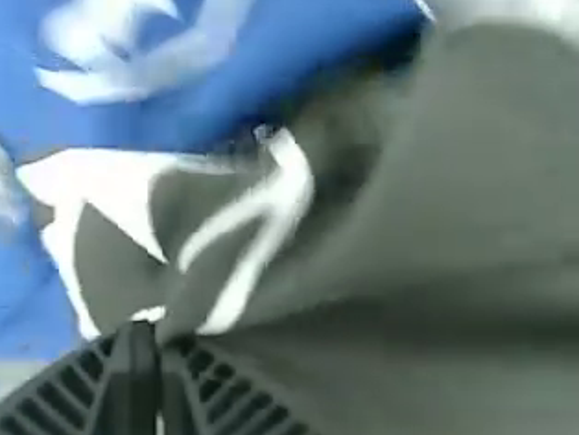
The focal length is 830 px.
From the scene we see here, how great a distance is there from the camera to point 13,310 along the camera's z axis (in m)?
0.26

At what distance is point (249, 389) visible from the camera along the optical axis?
0.12 m

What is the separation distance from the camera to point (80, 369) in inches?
4.58

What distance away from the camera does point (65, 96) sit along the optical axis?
265 millimetres

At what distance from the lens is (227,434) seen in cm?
10.6

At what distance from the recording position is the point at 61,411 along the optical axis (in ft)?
0.35

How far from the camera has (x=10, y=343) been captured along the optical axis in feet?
0.87
